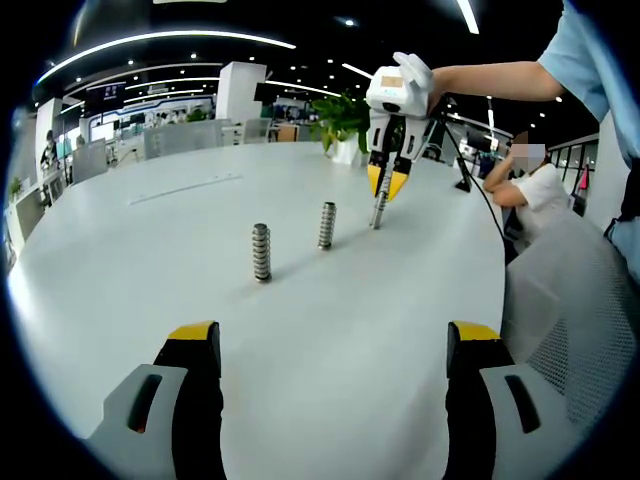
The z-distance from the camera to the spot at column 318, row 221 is 31.7 cm.
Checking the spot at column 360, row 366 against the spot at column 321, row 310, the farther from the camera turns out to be the spot at column 321, row 310.
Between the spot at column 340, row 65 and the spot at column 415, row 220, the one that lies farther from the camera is the spot at column 340, row 65.
